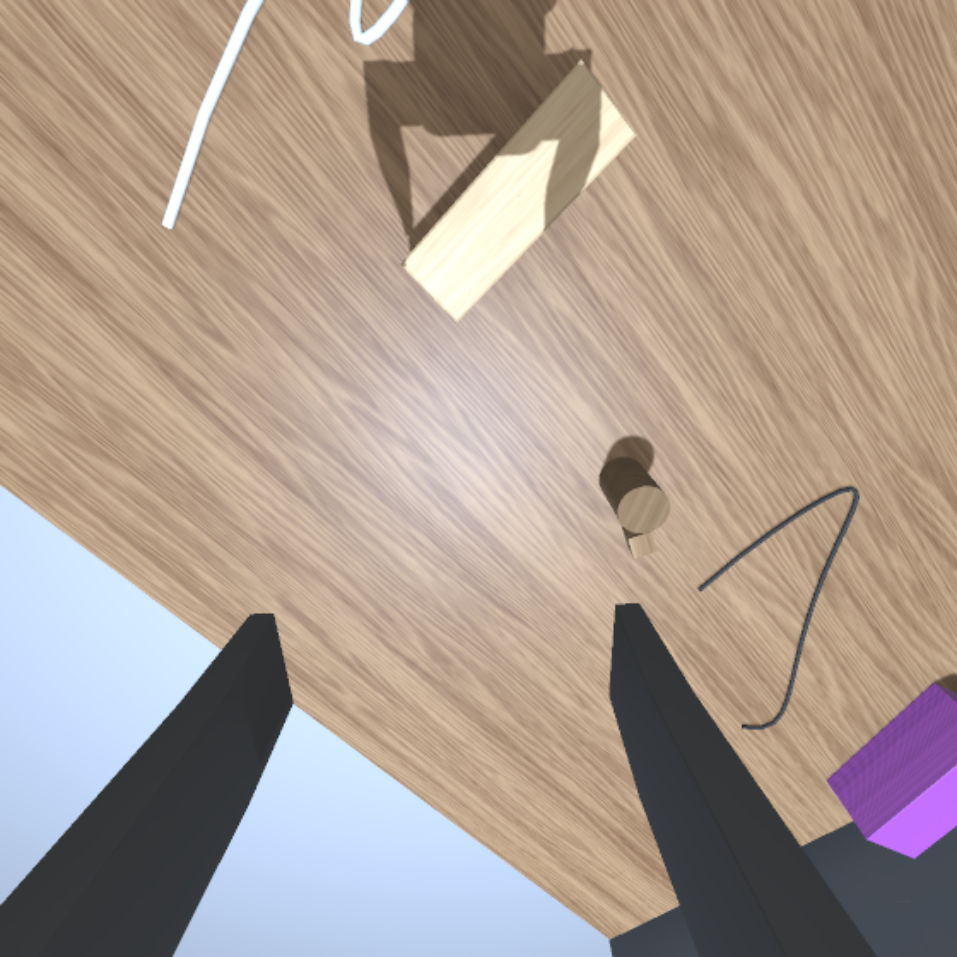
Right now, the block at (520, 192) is 26.3 centimeters from the gripper tips.
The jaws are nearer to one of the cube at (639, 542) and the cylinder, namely the cylinder.
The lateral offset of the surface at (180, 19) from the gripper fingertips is 16.3 centimeters to the left.
